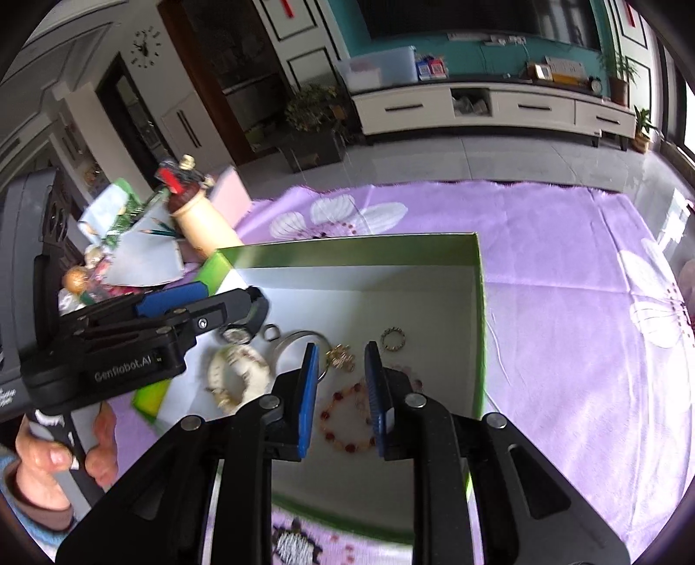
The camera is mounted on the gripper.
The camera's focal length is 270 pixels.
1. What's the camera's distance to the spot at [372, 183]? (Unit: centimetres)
around 132 centimeters
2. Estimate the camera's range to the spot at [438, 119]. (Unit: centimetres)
around 134 centimeters
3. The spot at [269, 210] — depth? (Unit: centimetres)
around 46 centimeters
